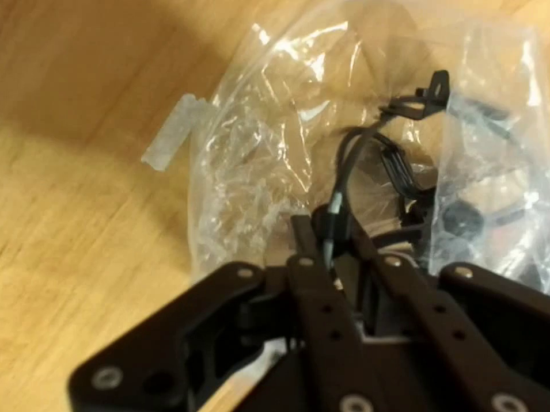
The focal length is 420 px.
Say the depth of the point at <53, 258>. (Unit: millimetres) Around 213 mm.
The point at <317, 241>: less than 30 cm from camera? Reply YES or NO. YES
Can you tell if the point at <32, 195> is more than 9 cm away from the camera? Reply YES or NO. YES
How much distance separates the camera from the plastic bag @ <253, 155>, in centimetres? The camera is 22.6 cm from the plastic bag @ <253, 155>.
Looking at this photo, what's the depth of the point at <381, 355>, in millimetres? The point at <381, 355> sits about 92 mm away.
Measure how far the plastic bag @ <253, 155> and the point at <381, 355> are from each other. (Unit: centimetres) Around 15.1 cm, point to point.
